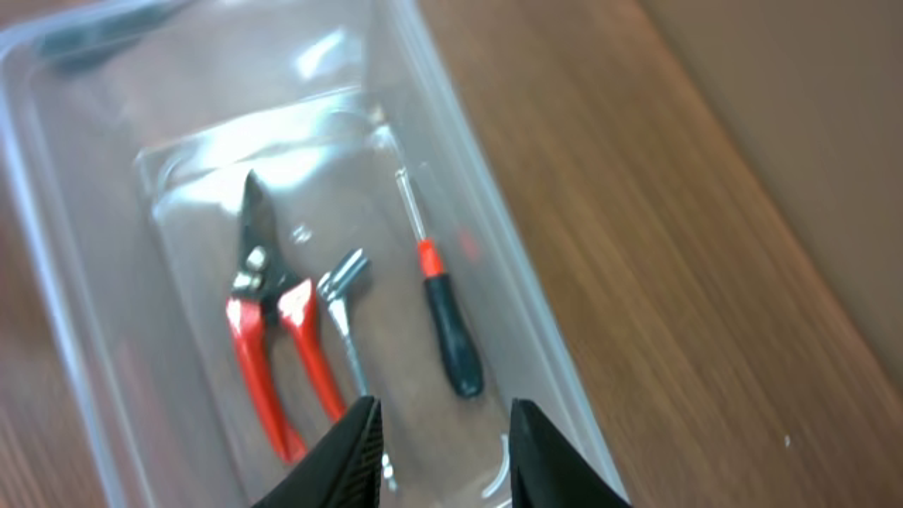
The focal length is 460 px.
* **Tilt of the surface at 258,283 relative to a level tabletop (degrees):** 10
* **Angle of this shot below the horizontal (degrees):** 75
